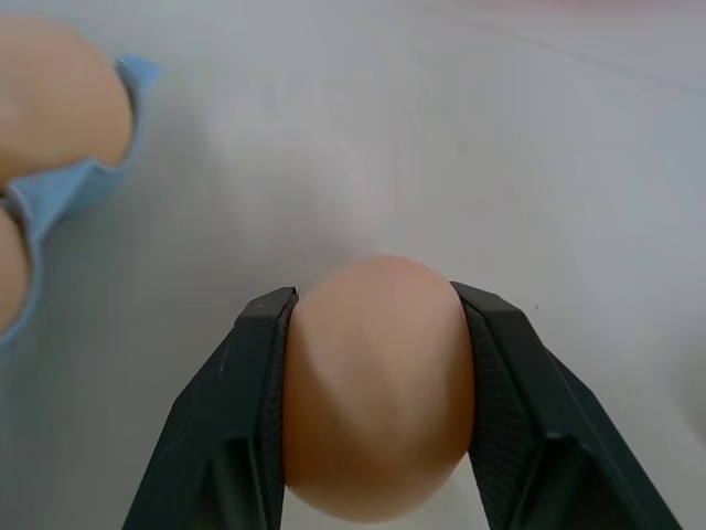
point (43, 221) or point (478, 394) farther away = point (43, 221)
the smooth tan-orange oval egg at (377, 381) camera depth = 0.068 meters
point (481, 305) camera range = 0.079 meters
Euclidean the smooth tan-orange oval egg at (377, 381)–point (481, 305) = 0.025 meters
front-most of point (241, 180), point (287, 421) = point (287, 421)
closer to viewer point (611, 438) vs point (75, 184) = point (611, 438)
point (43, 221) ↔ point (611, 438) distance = 0.116 meters
